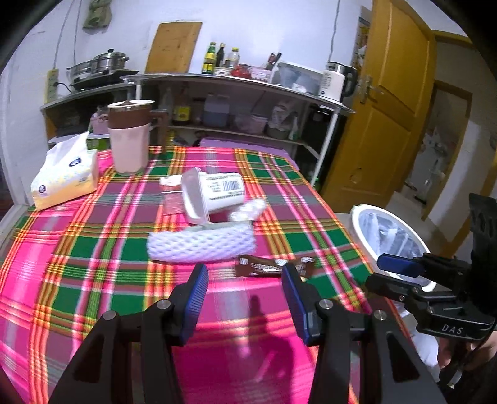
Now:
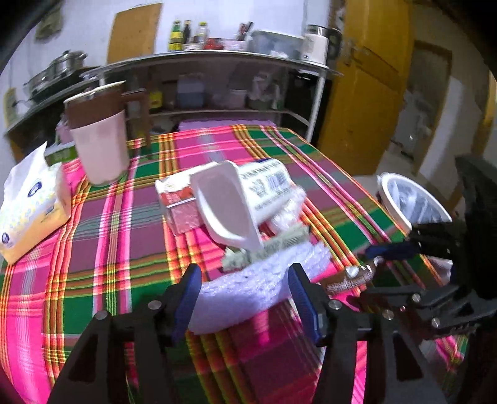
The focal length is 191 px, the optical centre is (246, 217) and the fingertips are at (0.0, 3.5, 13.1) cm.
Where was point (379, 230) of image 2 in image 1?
[330, 245]
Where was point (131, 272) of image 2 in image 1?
[129, 229]
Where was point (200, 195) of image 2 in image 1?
[184, 188]
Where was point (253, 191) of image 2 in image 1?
[211, 188]
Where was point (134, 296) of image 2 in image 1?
[126, 243]
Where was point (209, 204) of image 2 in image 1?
[188, 196]
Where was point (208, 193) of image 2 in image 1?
[189, 188]
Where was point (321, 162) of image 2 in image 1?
[299, 187]
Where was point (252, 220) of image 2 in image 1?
[205, 206]
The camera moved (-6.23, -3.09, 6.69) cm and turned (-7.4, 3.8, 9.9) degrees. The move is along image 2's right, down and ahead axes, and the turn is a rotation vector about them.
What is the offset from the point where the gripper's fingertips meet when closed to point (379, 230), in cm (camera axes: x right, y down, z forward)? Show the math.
Match in image 1: (330, 245)
Lens distortion: too large to triangulate
Estimated depth ~ 20.2 cm
Right of the camera ~ 17.0 cm
Down from the camera ~ 1.7 cm
Offset = (right, down, depth) - fingertips = (17.0, 1.7, 20.2) - (0.0, 3.5, 13.1) = (17.0, -1.8, 7.1) cm
Is that point where the fingertips would close? no
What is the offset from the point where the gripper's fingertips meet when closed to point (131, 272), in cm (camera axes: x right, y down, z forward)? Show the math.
Match in image 1: (129, 229)
Lens distortion: noticeable, but triangulation still works here
With the camera's turn undone = (129, 229) rotated by (7.4, -3.8, -9.9) degrees = (114, 226)
Disparity in y = 226 - 272 = -46 px
Pixels from centre = 226 - 217 = 9 px
Depth = (focal length * move down - pixels from centre * move ahead) / disparity = (191 * (-3.09) - 9 * 6.69) / (-46) = (-590.19 - 60.21) / (-46) = -650.4 / (-46) = 14.1 cm
Right of the camera ~ -10.0 cm
Down from the camera ~ 4.8 cm
Offset = (right, down, depth) - fingertips = (-10.0, 4.8, 14.1) - (0.0, 3.5, 13.1) = (-10.0, 1.3, 1.0) cm
Is that point where the fingertips would close? no
